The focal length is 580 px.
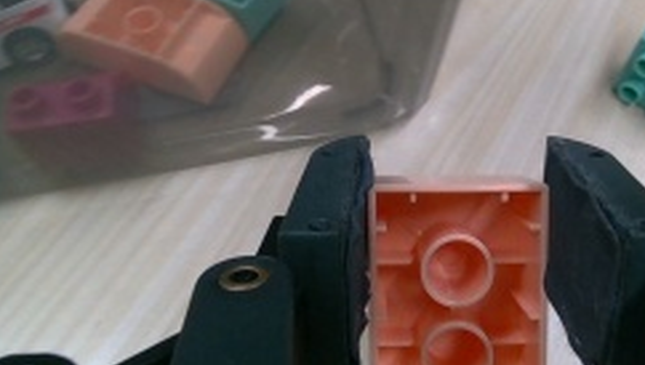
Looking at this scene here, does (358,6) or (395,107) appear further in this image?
(395,107)

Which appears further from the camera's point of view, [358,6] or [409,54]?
[409,54]

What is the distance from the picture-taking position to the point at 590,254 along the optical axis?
78mm

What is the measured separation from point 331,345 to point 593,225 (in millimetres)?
40

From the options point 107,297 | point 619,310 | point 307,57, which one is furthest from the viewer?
point 107,297

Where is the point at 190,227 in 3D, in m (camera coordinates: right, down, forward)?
(-0.044, 0.015, 0.208)

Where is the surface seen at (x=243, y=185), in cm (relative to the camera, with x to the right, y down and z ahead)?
(-2.7, 0.1, 21.5)

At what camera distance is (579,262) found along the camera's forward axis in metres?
0.082

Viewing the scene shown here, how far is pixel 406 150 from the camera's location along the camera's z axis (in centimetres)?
21.7

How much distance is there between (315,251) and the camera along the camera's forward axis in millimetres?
76

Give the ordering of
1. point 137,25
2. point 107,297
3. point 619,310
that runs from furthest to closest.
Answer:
point 107,297 > point 137,25 > point 619,310

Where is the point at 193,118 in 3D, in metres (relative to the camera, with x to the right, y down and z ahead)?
(-0.040, -0.021, 0.191)

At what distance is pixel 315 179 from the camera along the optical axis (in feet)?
0.299

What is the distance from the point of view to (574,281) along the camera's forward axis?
3.32 inches

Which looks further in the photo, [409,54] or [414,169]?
[414,169]

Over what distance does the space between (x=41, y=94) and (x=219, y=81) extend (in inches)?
1.82

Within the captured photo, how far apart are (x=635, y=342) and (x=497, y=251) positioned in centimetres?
2.5

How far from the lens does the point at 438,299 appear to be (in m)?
0.088

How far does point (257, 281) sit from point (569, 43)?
0.212 metres

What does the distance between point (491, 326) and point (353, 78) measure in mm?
113

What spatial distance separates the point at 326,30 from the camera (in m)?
0.163

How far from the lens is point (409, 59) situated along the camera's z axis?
0.185 m

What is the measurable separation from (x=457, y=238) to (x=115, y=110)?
12.5 cm
